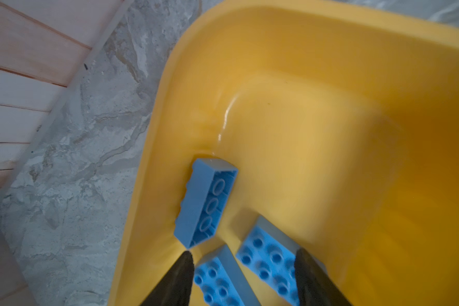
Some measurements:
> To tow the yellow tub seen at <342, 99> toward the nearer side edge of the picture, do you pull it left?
no
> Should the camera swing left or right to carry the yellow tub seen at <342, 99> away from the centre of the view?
left
